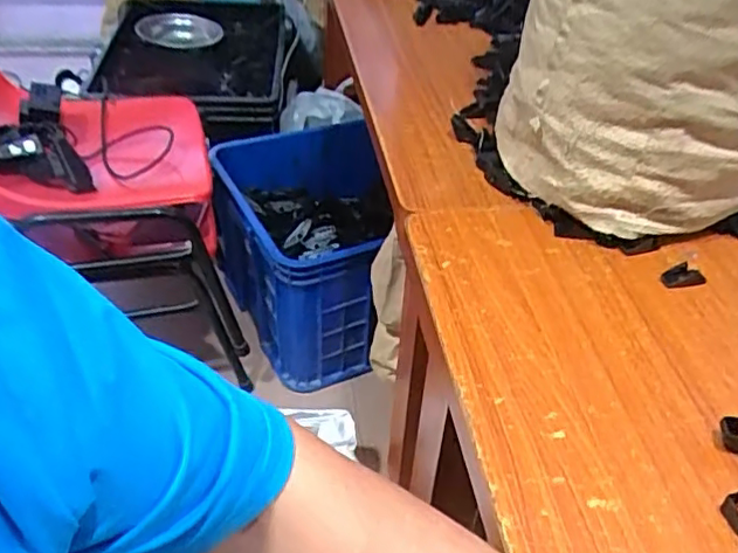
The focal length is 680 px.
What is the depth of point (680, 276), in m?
0.609
